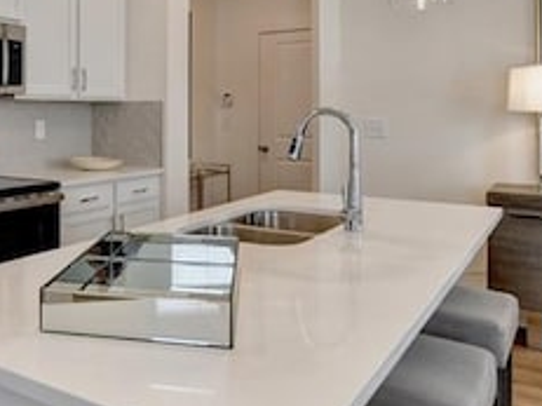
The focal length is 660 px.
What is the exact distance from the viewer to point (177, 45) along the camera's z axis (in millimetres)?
4174

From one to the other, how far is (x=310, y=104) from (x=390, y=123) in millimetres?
1014

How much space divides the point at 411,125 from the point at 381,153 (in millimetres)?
265

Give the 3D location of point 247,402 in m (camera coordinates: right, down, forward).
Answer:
(-0.04, 0.27, 0.99)

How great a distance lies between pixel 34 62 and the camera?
347 centimetres

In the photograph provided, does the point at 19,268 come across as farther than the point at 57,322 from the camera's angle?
Yes

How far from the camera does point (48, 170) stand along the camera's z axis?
4031 millimetres

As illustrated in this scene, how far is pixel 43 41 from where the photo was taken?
11.5 ft

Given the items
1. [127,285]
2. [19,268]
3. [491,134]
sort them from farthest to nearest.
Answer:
1. [491,134]
2. [19,268]
3. [127,285]

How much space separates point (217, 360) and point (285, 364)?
11 cm

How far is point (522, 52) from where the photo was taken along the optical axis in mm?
4243

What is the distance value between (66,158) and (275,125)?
7.47 feet

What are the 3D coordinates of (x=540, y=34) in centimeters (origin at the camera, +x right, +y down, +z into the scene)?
(146, -99, 415)

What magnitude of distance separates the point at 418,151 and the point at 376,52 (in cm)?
69

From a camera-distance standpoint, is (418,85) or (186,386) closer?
(186,386)

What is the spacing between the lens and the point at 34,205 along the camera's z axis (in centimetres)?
305

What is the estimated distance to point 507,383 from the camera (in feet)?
8.54

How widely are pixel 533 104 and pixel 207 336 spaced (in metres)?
3.16

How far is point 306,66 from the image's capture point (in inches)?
232

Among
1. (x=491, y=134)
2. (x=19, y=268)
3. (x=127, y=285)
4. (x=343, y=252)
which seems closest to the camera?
(x=127, y=285)

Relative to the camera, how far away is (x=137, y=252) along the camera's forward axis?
1.51 metres

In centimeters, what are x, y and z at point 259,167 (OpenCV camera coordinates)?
(-14, -33, 615)
